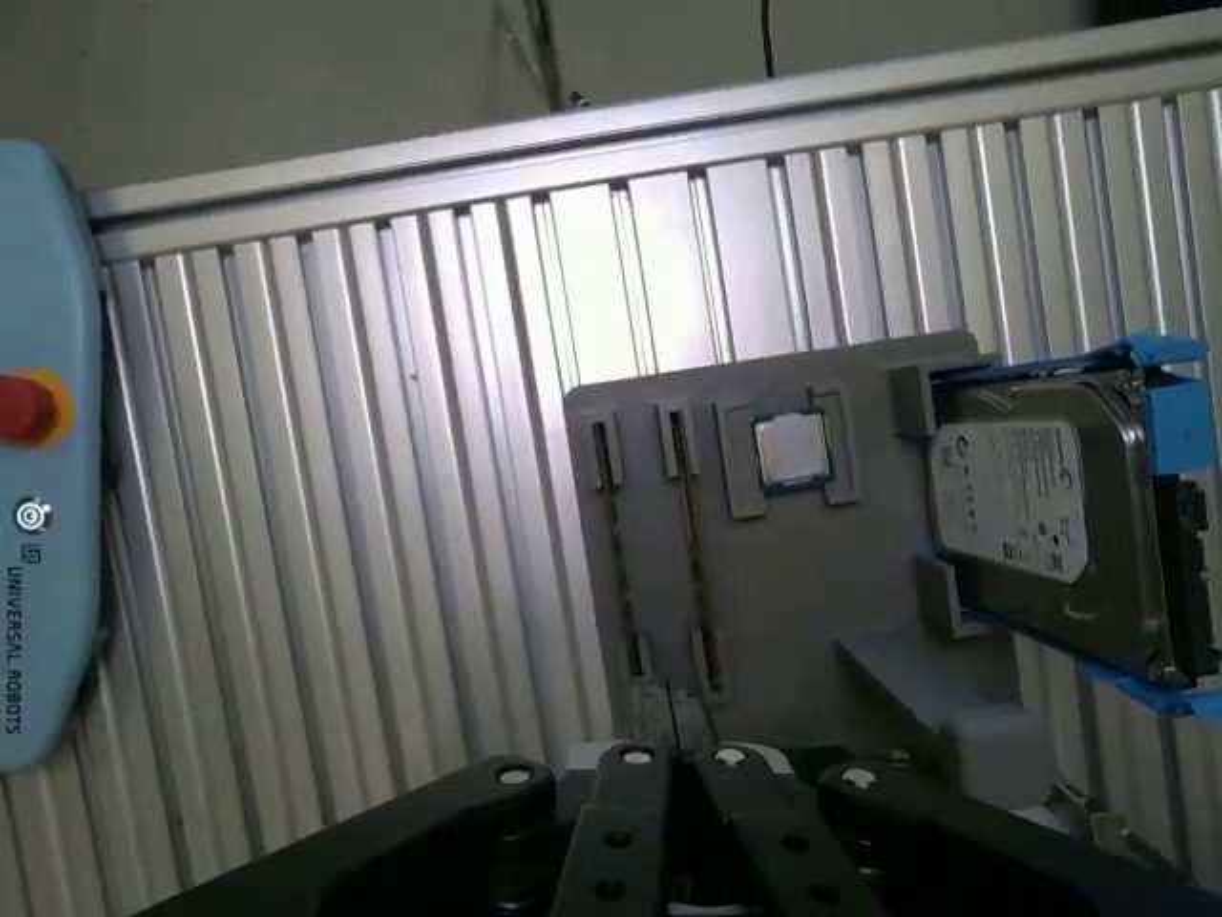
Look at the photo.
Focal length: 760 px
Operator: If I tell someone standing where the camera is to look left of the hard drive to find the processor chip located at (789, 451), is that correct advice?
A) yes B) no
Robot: A
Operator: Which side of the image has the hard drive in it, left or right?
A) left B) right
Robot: B
